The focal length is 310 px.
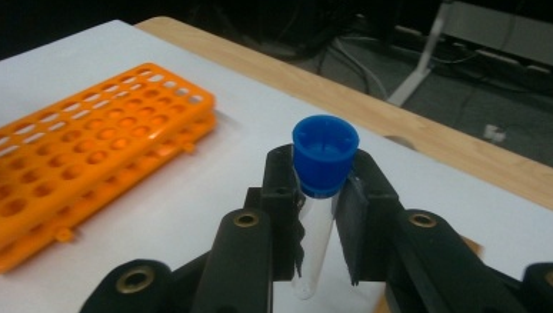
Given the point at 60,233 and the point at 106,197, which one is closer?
the point at 60,233

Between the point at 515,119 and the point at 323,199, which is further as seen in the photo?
the point at 515,119

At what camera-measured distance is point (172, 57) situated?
491mm

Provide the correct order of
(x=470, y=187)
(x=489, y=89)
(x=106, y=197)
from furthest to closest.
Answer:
(x=489, y=89) > (x=470, y=187) > (x=106, y=197)

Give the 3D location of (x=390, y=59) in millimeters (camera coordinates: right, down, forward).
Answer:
(660, -560, 1766)

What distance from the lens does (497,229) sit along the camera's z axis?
28.4cm

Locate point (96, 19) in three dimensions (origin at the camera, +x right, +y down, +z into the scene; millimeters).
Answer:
(-646, -493, 1124)

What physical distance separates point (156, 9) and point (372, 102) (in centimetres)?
127.1

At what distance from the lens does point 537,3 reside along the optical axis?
4.514 ft

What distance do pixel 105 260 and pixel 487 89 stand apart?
1.835 metres

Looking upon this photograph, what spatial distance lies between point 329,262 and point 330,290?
0.024 metres

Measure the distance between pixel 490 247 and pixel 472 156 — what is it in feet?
0.474

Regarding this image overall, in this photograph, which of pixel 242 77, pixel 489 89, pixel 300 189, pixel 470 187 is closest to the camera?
pixel 300 189

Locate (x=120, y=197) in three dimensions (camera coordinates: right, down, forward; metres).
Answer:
(-0.152, 0.040, 0.306)

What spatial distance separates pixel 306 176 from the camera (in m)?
0.079

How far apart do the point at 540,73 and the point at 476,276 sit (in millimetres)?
2173

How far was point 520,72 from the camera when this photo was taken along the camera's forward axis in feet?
5.436

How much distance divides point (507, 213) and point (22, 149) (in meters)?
0.459

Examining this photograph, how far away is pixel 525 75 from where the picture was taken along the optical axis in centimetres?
163.6

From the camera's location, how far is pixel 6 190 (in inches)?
10.01

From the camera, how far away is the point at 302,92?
0.468 metres

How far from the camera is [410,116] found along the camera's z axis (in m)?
0.432

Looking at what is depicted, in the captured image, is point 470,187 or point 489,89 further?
point 489,89
